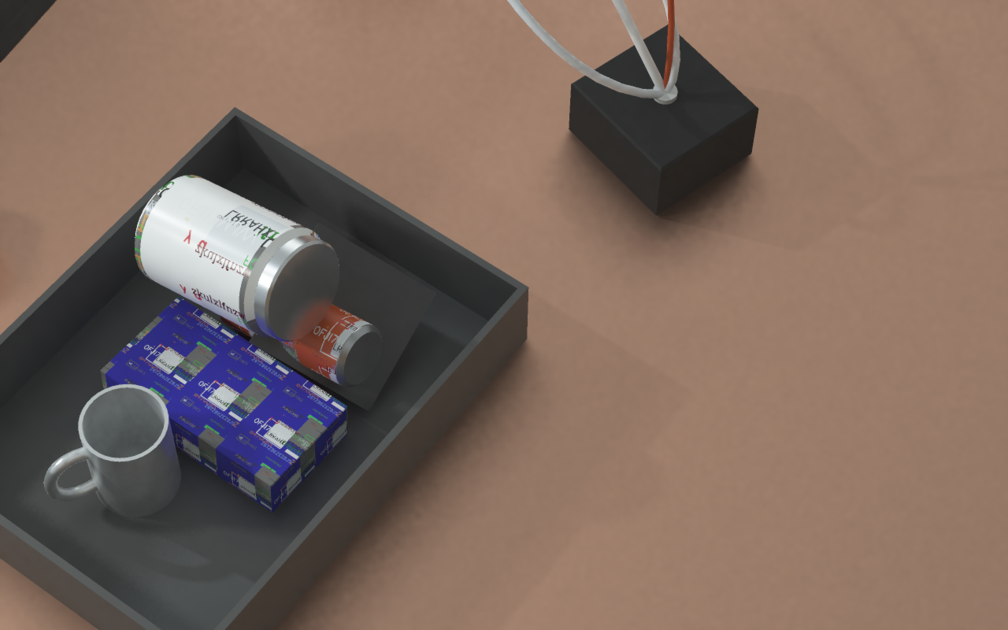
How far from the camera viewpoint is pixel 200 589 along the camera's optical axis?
1723 millimetres

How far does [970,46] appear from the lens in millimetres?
2026

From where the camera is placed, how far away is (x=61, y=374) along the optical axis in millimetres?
1827

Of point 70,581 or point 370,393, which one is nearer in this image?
point 70,581

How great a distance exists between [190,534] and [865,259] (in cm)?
60.0

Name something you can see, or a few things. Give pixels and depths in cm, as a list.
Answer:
- mug (120, 435): 177.4 cm

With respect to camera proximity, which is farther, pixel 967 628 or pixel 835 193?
pixel 835 193

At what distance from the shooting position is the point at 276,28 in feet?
6.66

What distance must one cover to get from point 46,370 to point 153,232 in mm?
163

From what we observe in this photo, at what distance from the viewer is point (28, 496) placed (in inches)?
69.50

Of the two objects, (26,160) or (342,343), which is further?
(26,160)

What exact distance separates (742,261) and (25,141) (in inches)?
24.39

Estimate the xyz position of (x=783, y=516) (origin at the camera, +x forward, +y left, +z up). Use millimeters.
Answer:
(1765, -215, -155)

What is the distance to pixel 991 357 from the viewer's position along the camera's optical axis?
1.85 m

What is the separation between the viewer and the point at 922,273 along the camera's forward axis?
189.1 cm

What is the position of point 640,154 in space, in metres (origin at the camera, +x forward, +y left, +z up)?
(1.881, -0.112, 0.132)

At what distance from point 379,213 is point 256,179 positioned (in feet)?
0.48

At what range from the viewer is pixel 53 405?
181.0 cm
